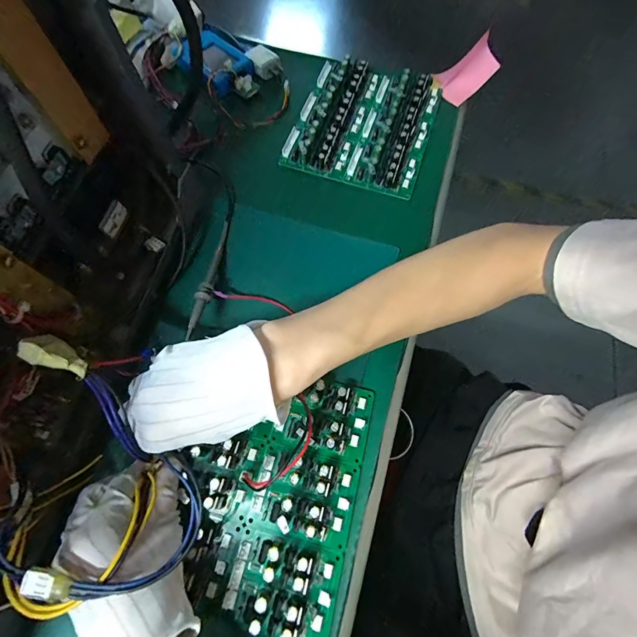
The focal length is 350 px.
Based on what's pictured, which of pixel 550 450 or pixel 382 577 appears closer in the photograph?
pixel 550 450

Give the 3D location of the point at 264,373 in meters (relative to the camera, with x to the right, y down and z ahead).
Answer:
(-0.036, 0.036, 0.232)

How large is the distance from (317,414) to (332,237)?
0.21 meters

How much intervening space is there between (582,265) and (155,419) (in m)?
0.31

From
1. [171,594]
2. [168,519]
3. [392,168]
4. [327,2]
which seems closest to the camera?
[171,594]

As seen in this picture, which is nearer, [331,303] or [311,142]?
[331,303]

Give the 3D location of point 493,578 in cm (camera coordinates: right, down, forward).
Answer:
(20.8, 30.9, 41.3)

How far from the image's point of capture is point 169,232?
14.72 inches

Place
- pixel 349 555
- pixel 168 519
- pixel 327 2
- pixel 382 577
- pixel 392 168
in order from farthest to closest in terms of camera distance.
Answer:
pixel 327 2
pixel 382 577
pixel 392 168
pixel 349 555
pixel 168 519

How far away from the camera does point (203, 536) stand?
0.28 meters

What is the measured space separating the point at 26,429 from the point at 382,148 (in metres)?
0.46

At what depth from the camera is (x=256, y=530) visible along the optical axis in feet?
0.97

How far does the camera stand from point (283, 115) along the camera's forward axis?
1.604 feet

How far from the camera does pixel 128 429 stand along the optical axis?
24.2 cm

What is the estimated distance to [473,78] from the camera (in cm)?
49.7

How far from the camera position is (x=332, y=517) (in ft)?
0.98

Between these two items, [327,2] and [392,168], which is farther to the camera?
[327,2]

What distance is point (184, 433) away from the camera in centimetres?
23.2

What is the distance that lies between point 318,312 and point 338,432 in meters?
0.12

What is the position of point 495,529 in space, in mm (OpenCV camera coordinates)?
(215, 257, 422)

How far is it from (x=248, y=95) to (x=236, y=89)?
0.02m

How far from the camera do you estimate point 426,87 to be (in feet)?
1.56

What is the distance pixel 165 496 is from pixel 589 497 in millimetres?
380
